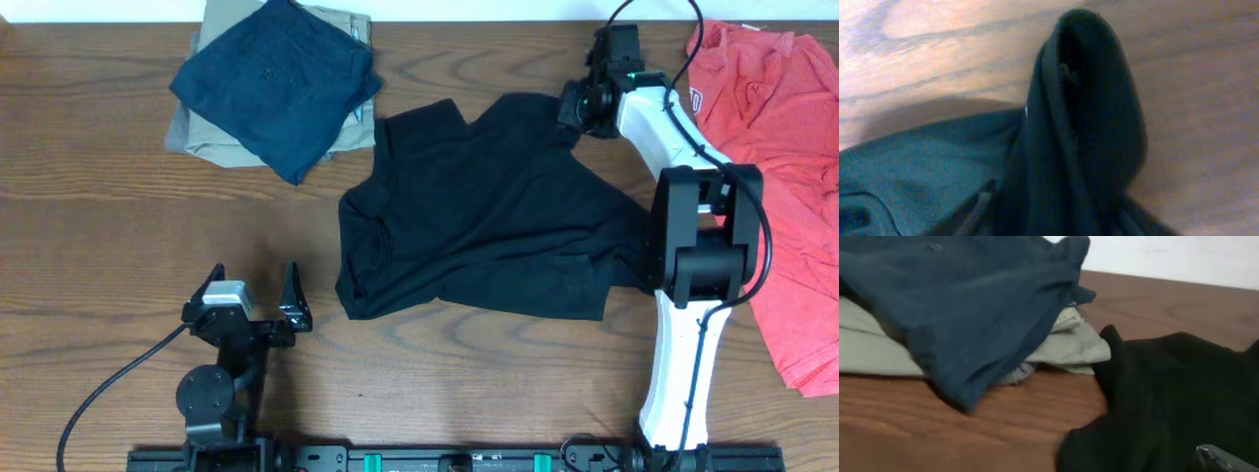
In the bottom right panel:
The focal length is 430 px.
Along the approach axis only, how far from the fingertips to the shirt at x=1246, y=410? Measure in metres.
0.234 m.
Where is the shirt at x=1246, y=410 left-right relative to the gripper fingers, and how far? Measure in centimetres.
Right by 23.4 cm.
